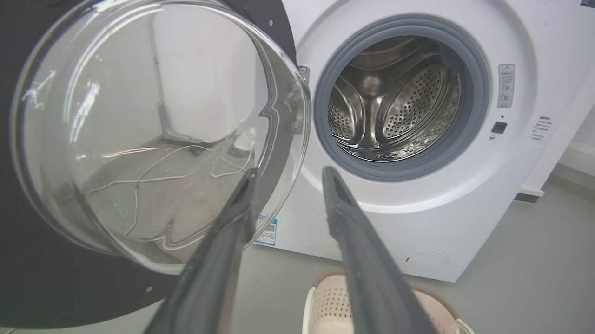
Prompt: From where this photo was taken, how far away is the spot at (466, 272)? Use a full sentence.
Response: The estimated depth of the spot at (466, 272) from the camera is 27.8 in.

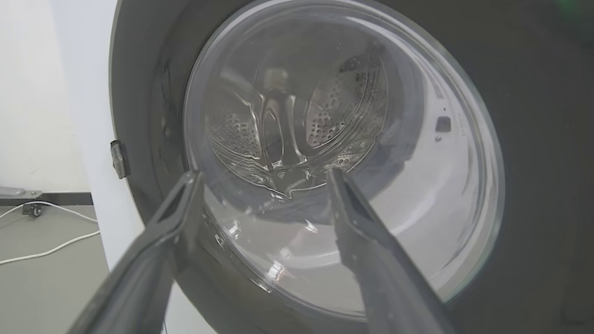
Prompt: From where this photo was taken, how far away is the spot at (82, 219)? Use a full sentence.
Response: The estimated depth of the spot at (82, 219) from the camera is 38.7 in.

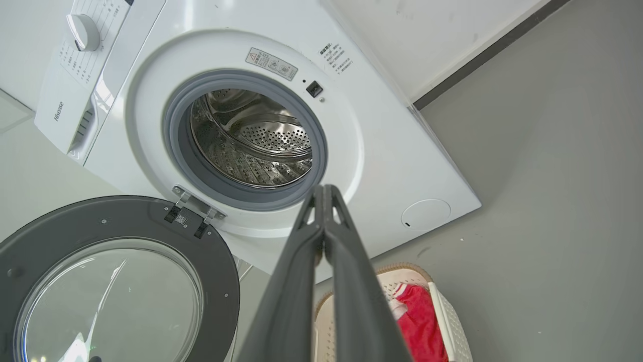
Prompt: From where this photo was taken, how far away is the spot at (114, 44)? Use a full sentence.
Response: The estimated depth of the spot at (114, 44) from the camera is 15.4 in.

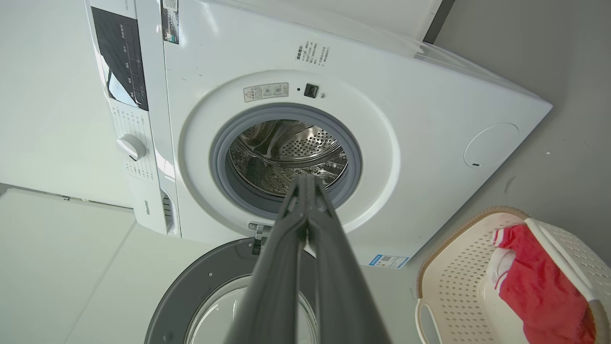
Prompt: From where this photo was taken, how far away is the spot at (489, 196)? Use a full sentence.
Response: The estimated depth of the spot at (489, 196) from the camera is 21.8 in.

